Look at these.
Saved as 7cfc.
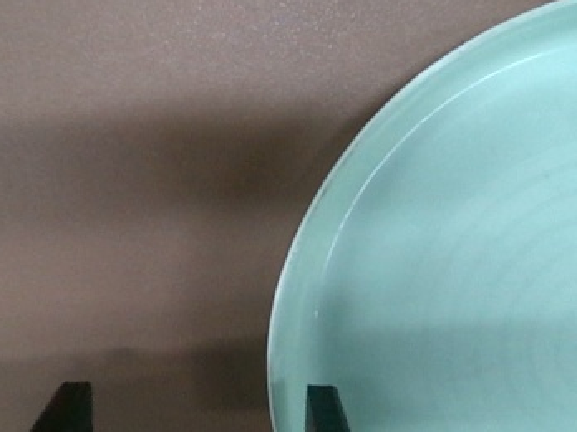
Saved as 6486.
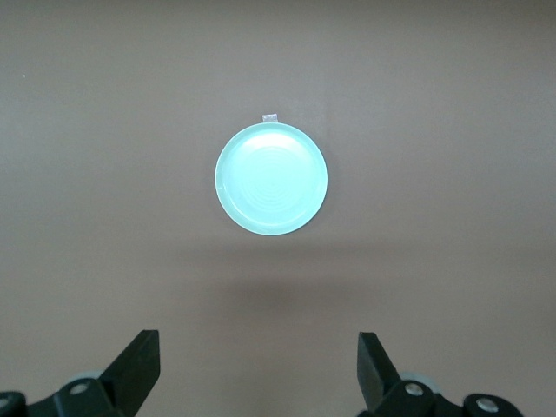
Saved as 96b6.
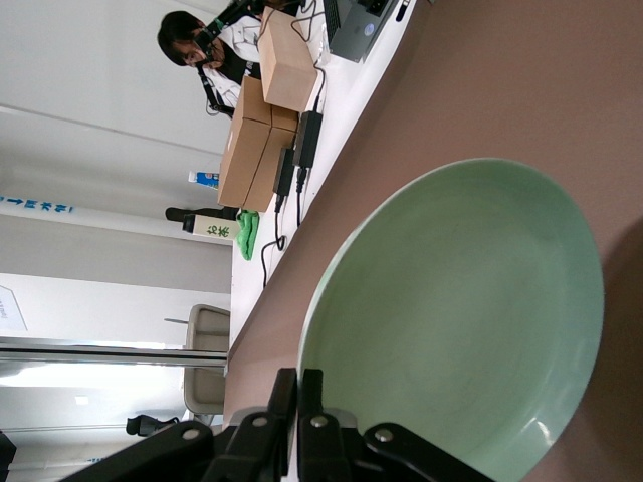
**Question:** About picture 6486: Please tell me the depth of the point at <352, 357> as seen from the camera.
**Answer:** 603 mm

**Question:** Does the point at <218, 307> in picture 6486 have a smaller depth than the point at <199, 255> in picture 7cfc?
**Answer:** No

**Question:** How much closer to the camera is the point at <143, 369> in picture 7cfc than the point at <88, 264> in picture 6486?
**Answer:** 420 mm

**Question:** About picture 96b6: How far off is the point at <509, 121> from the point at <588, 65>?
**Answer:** 63 mm

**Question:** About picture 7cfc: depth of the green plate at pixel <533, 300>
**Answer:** 177 mm

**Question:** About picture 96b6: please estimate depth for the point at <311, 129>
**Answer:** 758 mm

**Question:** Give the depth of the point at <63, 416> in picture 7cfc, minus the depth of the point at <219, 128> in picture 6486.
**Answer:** -424 mm

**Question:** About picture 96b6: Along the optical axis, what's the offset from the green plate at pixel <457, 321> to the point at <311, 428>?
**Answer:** -70 mm

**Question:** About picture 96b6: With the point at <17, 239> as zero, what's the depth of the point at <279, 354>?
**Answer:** -1676 mm

